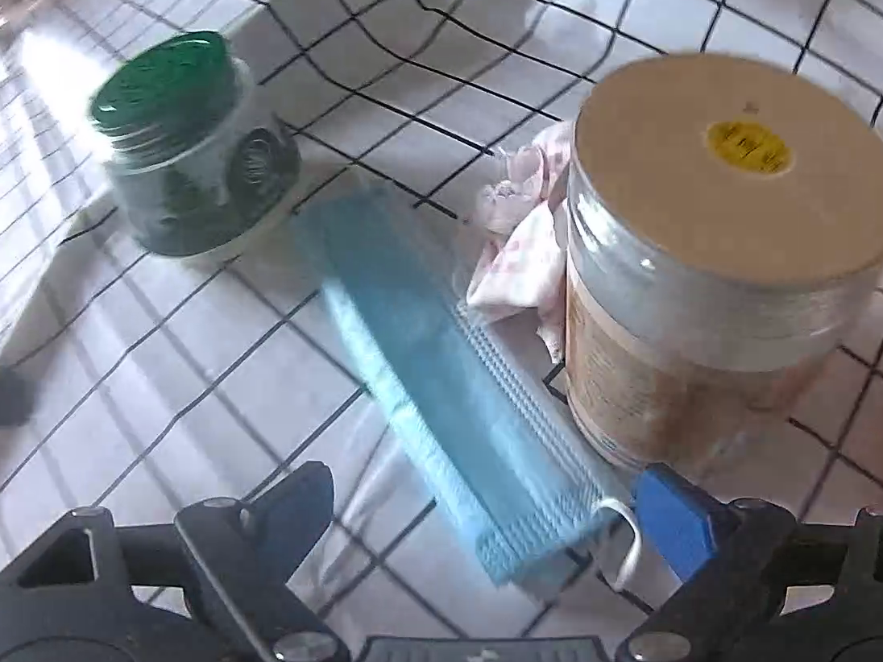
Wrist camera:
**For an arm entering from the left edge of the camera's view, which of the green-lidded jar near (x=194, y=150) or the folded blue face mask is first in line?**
the green-lidded jar

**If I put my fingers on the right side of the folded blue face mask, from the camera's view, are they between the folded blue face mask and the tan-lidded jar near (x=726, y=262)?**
yes

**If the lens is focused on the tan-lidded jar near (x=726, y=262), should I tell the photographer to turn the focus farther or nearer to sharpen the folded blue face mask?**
farther

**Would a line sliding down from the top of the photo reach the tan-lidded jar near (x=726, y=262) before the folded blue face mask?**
yes

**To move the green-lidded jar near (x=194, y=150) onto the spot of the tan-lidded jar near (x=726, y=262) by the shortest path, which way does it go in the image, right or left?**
right

